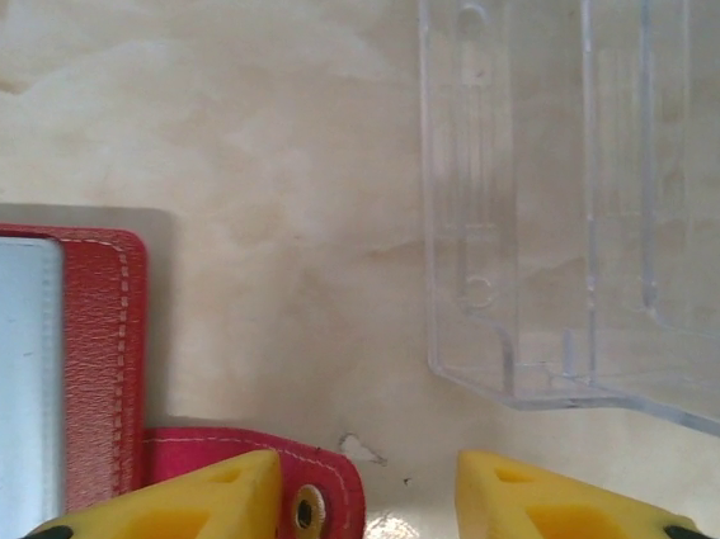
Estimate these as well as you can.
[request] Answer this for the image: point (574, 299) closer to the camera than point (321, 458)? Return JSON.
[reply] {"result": false}
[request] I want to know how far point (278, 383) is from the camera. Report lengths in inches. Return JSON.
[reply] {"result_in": 4.4}
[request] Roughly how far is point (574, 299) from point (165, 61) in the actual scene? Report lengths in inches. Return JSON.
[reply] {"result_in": 4.2}
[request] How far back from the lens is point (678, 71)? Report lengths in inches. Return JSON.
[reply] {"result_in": 4.8}
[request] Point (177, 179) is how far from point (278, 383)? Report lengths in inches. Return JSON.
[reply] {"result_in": 2.0}
